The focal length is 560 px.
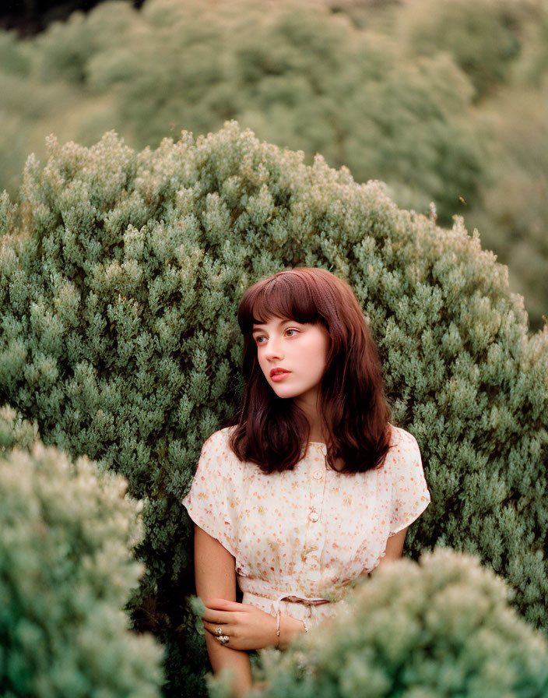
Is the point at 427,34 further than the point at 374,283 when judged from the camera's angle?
Yes

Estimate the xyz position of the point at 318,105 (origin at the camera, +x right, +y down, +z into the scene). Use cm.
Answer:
(55, -299, 688)

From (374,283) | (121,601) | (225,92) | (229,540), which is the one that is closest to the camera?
(121,601)

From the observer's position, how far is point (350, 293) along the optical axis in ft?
7.81

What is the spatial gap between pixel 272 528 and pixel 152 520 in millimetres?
666

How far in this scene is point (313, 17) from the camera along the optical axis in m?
7.35

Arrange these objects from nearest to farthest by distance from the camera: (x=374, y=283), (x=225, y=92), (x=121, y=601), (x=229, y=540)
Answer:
(x=121, y=601), (x=229, y=540), (x=374, y=283), (x=225, y=92)

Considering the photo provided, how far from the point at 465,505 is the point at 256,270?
4.92ft

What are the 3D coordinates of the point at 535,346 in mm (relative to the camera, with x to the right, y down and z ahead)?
(1306, -14, 2795)

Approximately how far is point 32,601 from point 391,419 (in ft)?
5.87

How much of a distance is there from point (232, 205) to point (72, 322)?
101 cm

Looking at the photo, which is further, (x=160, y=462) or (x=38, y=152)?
(x=38, y=152)

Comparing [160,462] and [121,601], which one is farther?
[160,462]

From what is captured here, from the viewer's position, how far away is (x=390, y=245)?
2850 mm

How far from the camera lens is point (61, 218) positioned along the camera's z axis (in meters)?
2.69

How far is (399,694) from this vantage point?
1.18 metres

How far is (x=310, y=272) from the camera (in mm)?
2275

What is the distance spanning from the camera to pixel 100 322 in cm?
251

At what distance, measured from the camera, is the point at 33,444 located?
1.98 metres

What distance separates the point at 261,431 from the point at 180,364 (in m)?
0.64

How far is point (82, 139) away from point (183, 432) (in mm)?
5366

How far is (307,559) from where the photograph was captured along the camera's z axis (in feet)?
6.98

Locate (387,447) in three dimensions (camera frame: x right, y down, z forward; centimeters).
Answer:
(46, 40, 226)
